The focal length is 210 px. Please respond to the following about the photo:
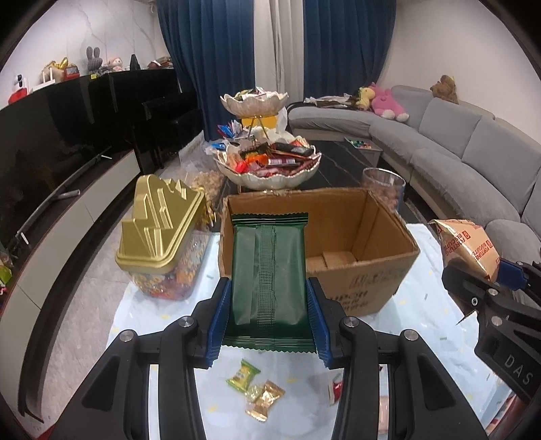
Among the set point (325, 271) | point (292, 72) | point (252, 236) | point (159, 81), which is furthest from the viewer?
point (292, 72)

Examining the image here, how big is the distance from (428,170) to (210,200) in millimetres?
1141

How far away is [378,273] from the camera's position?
0.21 m

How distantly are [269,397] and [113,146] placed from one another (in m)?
1.93

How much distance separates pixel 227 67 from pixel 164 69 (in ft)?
2.49

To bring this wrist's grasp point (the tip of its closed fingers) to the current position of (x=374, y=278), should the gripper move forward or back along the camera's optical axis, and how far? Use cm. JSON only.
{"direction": "forward", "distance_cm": 8.2}

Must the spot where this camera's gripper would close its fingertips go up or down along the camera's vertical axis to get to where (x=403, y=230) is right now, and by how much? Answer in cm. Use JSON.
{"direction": "up", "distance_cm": 3.4}

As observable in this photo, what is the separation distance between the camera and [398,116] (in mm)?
1621

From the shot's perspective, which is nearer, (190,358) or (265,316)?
(190,358)

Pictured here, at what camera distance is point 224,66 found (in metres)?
1.85

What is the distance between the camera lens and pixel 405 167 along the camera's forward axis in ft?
3.81

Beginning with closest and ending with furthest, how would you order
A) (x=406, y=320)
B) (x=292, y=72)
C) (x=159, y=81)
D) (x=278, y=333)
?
(x=278, y=333) → (x=406, y=320) → (x=159, y=81) → (x=292, y=72)

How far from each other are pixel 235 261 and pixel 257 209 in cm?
19.1

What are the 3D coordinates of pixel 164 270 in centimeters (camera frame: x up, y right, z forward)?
(-5.9, -15.2, 27.5)

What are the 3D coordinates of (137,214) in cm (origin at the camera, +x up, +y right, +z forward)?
(2.4, -20.4, 27.8)

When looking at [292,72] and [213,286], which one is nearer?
[213,286]

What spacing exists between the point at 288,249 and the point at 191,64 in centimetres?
281.4

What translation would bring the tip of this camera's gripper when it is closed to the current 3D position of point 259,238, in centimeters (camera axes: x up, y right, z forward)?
(2.9, -0.6, 0.3)

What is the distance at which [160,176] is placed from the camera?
5.717 feet

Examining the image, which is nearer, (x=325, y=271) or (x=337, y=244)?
(x=325, y=271)

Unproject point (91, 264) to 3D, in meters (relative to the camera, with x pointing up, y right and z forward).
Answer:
(-0.212, -1.079, 0.918)

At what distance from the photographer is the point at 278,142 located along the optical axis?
0.61 meters

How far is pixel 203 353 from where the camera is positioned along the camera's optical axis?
0.208 feet

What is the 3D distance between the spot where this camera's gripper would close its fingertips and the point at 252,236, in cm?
3.3

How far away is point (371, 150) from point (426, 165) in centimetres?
65.4

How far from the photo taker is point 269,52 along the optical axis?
1753 mm

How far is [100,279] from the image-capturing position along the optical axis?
844mm
